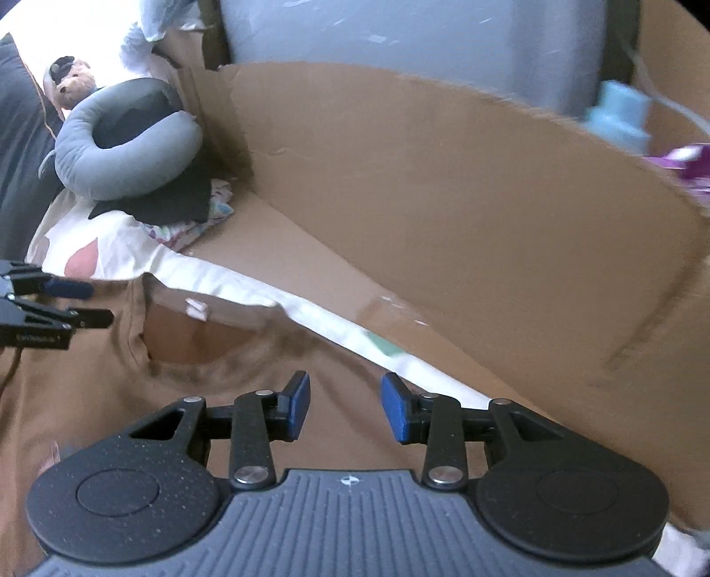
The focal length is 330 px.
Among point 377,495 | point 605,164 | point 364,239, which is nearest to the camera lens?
point 377,495

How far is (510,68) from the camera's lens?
0.165 m

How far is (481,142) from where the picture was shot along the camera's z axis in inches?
6.25

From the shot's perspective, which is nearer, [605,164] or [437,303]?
[605,164]

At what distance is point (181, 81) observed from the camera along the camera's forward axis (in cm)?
37.8

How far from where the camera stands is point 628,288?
0.406ft

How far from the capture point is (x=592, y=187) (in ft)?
0.396

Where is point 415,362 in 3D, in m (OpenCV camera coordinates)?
(0.053, 0.051, 0.279)

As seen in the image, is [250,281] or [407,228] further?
[250,281]

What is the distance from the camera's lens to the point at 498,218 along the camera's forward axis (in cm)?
17.8

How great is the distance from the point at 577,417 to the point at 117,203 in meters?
0.588

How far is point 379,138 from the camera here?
0.220 metres

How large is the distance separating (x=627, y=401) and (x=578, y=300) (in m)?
0.077

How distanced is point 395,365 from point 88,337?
1.163 feet

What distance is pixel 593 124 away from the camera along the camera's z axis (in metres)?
0.162

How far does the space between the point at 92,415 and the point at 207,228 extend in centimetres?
30.2

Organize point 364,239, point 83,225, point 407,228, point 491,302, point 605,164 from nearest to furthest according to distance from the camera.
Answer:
point 605,164
point 491,302
point 407,228
point 364,239
point 83,225

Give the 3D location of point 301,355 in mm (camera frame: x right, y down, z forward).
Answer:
(-44, 45, 284)

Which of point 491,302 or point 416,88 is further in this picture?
point 491,302

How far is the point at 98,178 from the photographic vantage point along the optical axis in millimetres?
347

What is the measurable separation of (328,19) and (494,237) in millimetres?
232

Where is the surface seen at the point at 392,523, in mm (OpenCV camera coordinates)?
(6, 35, 45)

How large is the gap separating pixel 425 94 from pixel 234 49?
30.5cm
